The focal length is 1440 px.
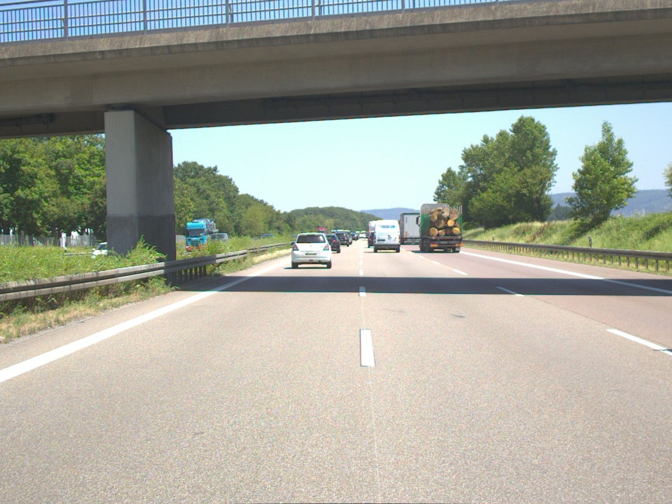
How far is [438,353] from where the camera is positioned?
18.1m

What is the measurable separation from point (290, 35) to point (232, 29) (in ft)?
13.4

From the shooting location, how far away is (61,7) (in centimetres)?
3924

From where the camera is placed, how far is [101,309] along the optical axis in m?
27.1

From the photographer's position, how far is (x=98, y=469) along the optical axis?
932 cm

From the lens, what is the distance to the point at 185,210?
1899 inches

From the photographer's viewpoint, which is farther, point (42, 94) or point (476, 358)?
point (42, 94)

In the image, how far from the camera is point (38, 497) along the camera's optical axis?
333 inches

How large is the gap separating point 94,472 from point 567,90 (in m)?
35.4

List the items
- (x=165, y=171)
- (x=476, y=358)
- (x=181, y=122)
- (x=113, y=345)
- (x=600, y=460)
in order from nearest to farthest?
(x=600, y=460) < (x=476, y=358) < (x=113, y=345) < (x=165, y=171) < (x=181, y=122)

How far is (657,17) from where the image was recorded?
33.4 m

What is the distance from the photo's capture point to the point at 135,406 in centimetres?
1272

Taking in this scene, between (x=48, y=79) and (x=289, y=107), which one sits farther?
(x=289, y=107)

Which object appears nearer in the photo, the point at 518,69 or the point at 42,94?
the point at 518,69

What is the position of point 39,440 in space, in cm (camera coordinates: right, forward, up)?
(-220, 1069, -139)

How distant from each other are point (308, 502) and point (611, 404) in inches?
211

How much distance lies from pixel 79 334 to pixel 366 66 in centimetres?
1844

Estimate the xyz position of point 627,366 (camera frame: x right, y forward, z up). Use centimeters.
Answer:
(335, 1653, -131)

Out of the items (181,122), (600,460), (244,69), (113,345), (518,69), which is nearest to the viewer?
(600,460)

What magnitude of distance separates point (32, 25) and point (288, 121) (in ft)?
33.6

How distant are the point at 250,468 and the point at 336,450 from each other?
0.92 meters

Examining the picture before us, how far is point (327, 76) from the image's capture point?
3884 cm

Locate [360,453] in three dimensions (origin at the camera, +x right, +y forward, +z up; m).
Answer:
(0.17, 9.80, -1.37)
